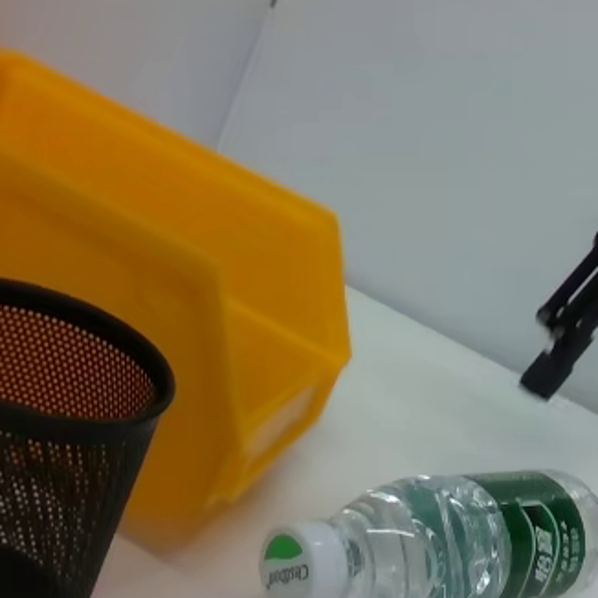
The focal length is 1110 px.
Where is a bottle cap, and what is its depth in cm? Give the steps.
Location: (303, 556)
Edge pixels: (260, 572), (346, 561)
Size in pixels = sqrt((346 - 260)**2 + (572 - 561)**2) = 87 px
True size ~ 3.2 cm
Distance from the camera = focal length * true size / size in pixels = 1110 * 3.2 / 87 = 40.8 cm
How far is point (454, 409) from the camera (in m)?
0.697
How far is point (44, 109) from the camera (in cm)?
53.9
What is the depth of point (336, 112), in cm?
82.2
